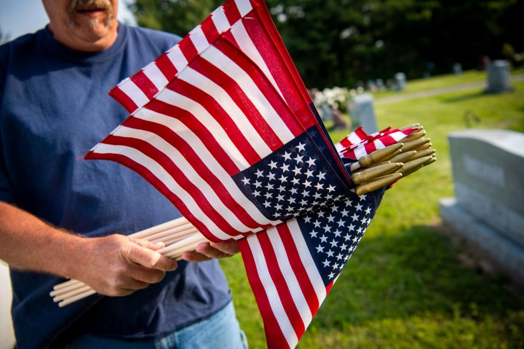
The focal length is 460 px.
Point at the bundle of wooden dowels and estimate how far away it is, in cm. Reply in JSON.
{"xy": [361, 175], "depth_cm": 71.0}
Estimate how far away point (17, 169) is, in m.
0.905
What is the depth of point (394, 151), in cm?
73.0
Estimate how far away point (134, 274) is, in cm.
81.7
